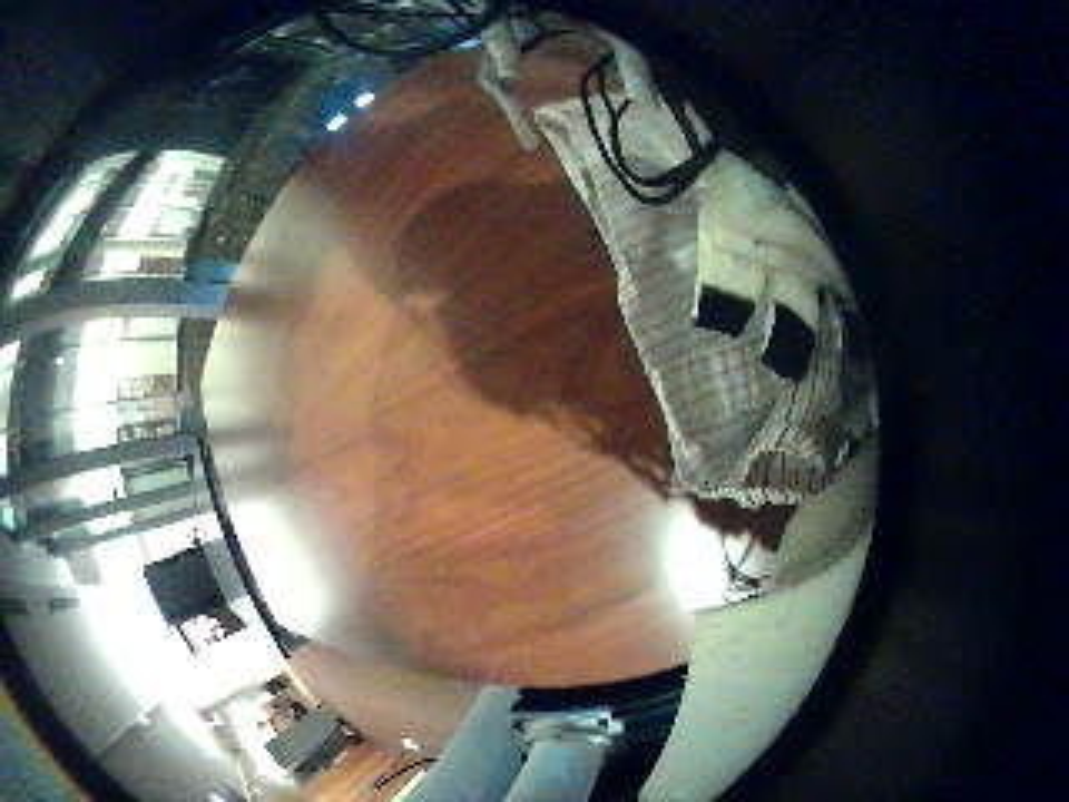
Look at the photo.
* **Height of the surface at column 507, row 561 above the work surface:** 0 mm.
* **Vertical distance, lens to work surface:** 118 mm.
